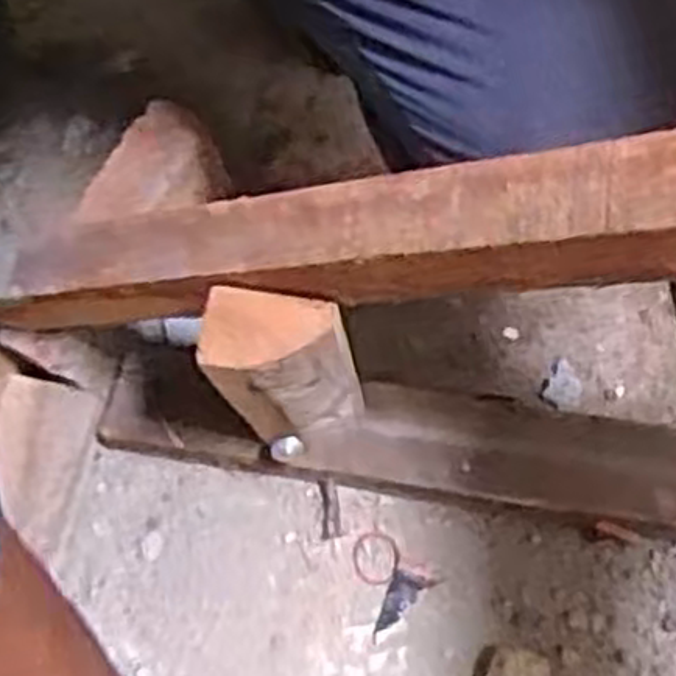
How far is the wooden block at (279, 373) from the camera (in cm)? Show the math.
Edge pixels: (197, 364), (355, 365)
True size ~ 7.7 cm
Apparent size = sqrt((355 - 197)**2 + (365 - 364)**2) = 158 px
Focal length ~ 1110 px
Depth = focal length * true size / apparent size = 1110 * 7.7 / 158 = 54.1 cm
